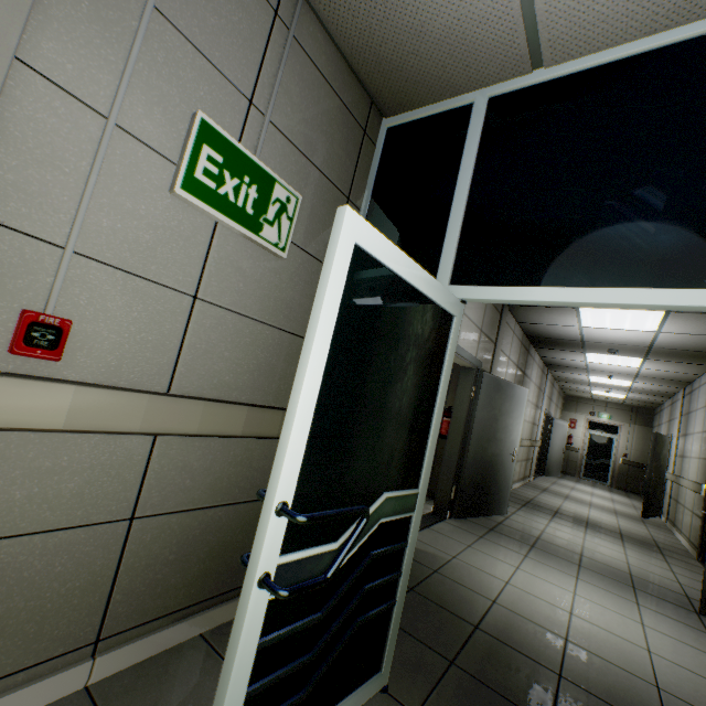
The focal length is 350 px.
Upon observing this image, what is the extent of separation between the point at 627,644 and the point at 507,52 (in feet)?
13.3

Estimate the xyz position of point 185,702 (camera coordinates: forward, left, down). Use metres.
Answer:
(1.43, 0.68, 1.42)

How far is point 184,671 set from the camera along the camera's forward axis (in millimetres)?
1567

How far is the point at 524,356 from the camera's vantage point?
7.54 metres

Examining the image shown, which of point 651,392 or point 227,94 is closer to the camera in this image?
point 227,94

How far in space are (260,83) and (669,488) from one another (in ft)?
37.7

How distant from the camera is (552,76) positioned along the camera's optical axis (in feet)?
6.17

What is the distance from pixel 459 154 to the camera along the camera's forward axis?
212 cm

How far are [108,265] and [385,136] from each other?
2047 mm

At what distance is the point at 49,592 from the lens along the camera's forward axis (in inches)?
50.4

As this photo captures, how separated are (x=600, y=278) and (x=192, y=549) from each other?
2.29 meters

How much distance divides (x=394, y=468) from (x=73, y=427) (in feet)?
4.13

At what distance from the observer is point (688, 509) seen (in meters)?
6.64

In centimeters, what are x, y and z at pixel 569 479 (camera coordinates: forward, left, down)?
(1327, -815, 475)

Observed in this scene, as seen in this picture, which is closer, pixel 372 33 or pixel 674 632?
pixel 372 33

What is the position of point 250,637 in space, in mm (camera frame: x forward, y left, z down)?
(1079, 312, 868)

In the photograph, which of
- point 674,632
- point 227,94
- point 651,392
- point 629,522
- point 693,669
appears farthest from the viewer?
point 651,392

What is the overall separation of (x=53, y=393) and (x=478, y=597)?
317 cm

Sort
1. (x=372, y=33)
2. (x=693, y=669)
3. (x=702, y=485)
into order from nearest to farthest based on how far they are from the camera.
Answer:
(x=372, y=33), (x=693, y=669), (x=702, y=485)

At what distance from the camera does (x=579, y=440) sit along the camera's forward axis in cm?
1470

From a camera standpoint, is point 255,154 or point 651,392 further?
point 651,392

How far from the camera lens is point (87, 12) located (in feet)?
3.83

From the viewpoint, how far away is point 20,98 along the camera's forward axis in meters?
1.07
